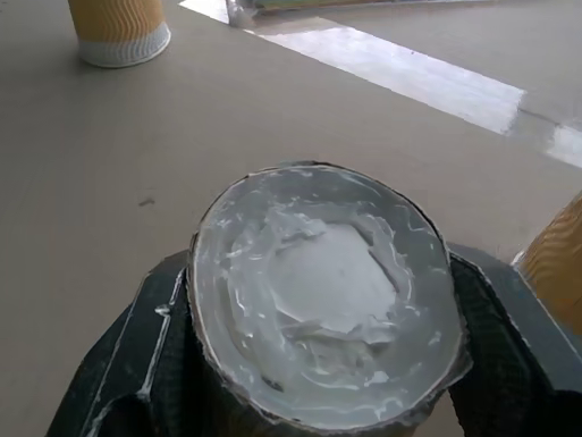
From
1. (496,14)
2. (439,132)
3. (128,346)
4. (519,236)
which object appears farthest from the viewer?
(496,14)

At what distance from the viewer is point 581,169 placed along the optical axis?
0.824ft

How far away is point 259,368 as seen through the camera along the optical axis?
2.65 inches

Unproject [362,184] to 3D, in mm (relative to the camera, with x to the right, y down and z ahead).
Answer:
(15, -7, 93)

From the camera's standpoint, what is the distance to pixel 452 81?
1.019 feet

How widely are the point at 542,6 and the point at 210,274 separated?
1.402 feet

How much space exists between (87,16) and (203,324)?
304mm

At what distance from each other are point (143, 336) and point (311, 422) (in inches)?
1.05

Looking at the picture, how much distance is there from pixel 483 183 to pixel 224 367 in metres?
0.22

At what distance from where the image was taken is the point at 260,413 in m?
0.06

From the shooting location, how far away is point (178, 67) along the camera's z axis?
325 millimetres

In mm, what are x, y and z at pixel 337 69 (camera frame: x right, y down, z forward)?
(33, -108, 323)

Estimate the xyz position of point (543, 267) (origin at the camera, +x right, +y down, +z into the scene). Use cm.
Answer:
(10.1, 1.9, 18.2)

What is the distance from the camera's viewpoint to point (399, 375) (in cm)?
7.0

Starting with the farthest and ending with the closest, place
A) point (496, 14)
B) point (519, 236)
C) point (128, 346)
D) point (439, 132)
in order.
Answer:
point (496, 14), point (439, 132), point (519, 236), point (128, 346)

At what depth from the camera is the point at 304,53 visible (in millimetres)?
338

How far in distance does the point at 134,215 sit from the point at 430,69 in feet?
0.74

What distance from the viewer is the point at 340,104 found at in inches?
11.62

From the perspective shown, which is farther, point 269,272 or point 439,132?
point 439,132

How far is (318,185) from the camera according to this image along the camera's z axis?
9.2 centimetres

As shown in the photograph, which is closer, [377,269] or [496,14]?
[377,269]

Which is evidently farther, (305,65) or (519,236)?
(305,65)
